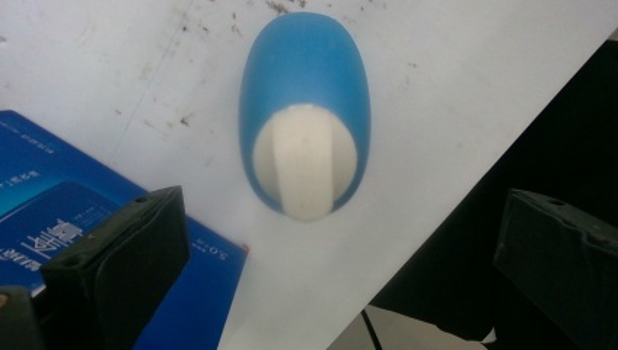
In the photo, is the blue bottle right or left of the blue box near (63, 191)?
right
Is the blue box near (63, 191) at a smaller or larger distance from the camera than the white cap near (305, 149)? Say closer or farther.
farther
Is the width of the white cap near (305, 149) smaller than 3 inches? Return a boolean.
true
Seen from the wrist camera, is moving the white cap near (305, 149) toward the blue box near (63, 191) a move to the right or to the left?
left
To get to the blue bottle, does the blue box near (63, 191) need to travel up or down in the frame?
up
